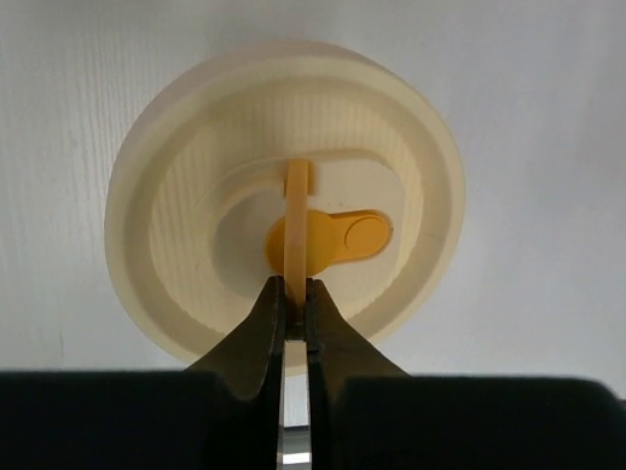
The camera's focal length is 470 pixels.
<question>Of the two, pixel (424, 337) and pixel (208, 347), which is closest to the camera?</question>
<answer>pixel (208, 347)</answer>
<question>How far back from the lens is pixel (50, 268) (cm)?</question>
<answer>25.4</answer>
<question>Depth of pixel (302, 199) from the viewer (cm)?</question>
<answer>13.3</answer>
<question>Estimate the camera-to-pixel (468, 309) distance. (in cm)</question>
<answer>31.4</answer>
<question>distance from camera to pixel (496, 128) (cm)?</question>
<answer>26.9</answer>
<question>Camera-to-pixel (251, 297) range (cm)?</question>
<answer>15.2</answer>
